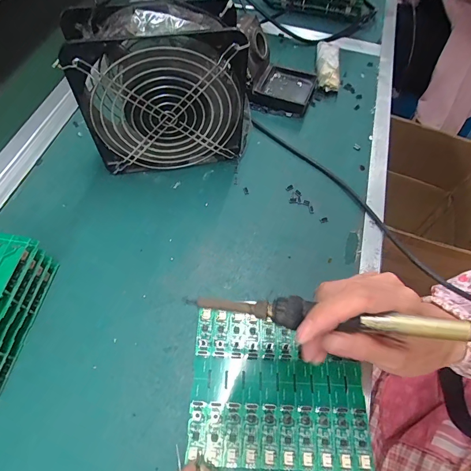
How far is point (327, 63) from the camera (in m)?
0.462
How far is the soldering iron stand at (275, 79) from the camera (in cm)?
42.3
